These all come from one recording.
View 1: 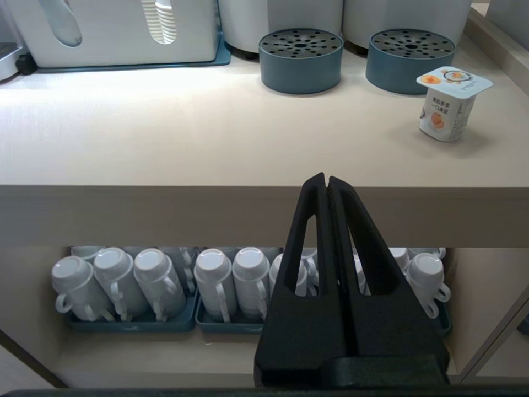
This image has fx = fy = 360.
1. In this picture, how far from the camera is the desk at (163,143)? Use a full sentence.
The photo places the desk at (163,143) at a depth of 42.4 cm.
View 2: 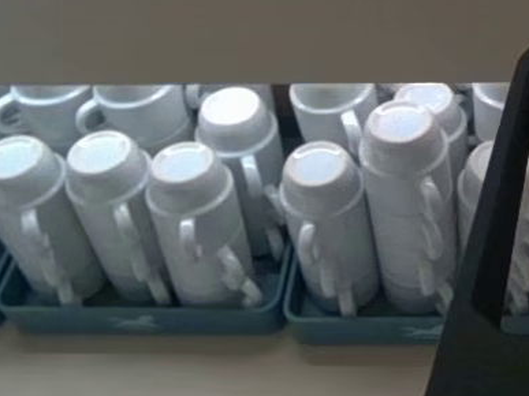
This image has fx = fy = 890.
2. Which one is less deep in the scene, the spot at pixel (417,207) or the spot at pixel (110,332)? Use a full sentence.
Between the spot at pixel (110,332) and the spot at pixel (417,207), the nearer to the camera turns out to be the spot at pixel (417,207).
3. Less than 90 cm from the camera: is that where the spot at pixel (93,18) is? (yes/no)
yes
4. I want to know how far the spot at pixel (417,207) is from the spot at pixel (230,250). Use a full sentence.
The segment joining the spot at pixel (417,207) and the spot at pixel (230,250) has a length of 18.3 cm.
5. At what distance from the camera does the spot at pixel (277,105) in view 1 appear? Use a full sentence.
The camera is separated from the spot at pixel (277,105) in view 1 by 48.1 cm.
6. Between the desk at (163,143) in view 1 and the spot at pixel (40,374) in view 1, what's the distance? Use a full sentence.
The desk at (163,143) in view 1 and the spot at pixel (40,374) in view 1 are 58.8 cm apart.
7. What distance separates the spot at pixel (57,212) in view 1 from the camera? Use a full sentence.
The spot at pixel (57,212) in view 1 appears at a camera distance of 40.6 cm.
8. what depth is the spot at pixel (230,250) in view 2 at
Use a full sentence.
Seen from the camera, the spot at pixel (230,250) in view 2 lies at a depth of 83.2 cm.
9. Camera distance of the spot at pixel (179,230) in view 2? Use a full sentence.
The spot at pixel (179,230) in view 2 sits 80.2 cm from the camera.
